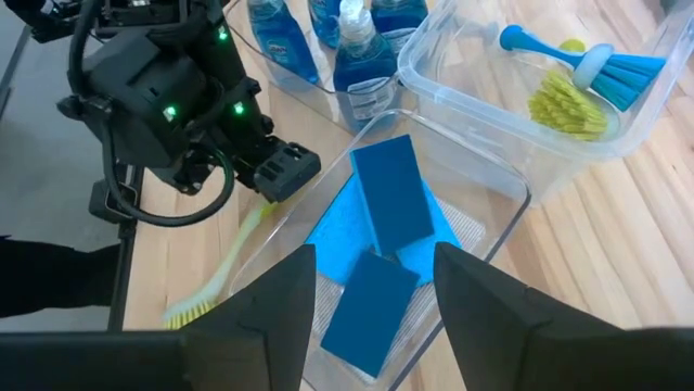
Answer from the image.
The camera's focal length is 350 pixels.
Give the along-axis distance from the fingertip plane to the blue sponge at [382, 284]. Answer in inches. Number only.

7.8

Give the along-axis distance from the fingertip plane to the blue-handled brush at [618, 75]. Answer in inches. Number only.

6.2

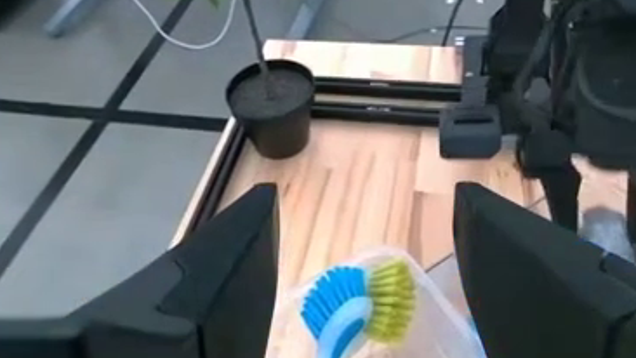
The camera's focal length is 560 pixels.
Give the along-axis distance from the fingertip plane to the blue-handled brush at [358, 301]. Answer in inches. Number only.

10.7

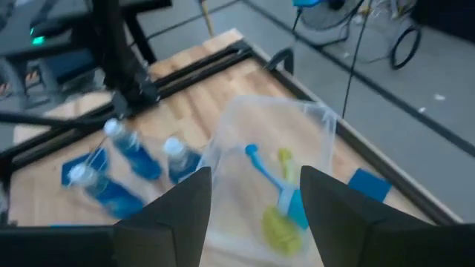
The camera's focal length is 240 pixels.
Give the along-axis distance from the fingertip plane to the blue brush at [289, 203]. Answer in inches. Number only.

6.2

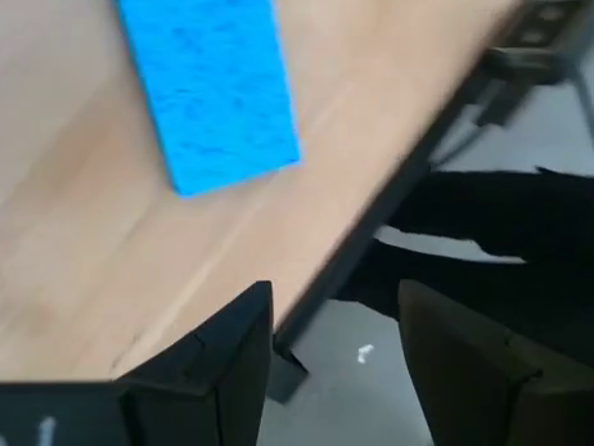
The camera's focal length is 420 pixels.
Give the along-axis distance from the fingertip plane to the blue sponge at [201, 35]. Answer in inches. Number only.

3.7

